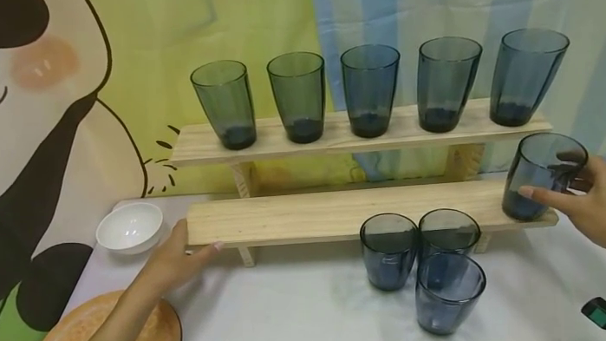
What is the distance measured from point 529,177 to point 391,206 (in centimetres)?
19.0

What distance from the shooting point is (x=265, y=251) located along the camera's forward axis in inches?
26.07

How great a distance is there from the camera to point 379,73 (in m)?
0.545

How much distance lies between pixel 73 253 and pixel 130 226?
101 mm

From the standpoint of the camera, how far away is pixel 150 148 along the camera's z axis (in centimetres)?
71.1

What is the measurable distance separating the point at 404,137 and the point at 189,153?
0.318m

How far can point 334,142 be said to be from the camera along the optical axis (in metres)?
0.585

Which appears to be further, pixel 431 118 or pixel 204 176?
pixel 204 176

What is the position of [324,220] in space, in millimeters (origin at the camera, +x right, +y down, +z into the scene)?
(32, 84, 608)

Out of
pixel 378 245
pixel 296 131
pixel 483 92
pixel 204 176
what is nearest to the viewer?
pixel 378 245

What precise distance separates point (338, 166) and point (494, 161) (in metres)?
0.291

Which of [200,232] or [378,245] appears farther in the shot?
[200,232]

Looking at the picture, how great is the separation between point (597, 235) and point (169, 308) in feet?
1.833

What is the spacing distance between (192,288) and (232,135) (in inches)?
10.76

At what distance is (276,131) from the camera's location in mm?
634

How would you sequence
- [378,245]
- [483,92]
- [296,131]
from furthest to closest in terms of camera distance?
1. [483,92]
2. [296,131]
3. [378,245]

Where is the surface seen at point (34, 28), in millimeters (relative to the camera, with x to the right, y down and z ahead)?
(-357, -208, 561)

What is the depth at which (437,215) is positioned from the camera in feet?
1.782

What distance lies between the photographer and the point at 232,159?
607 millimetres

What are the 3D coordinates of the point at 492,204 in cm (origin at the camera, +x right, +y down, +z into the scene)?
(27.7, 5.4, 59.1)

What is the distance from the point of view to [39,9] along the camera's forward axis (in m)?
0.562

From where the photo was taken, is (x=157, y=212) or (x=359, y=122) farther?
(x=157, y=212)

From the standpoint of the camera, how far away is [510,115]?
575 millimetres
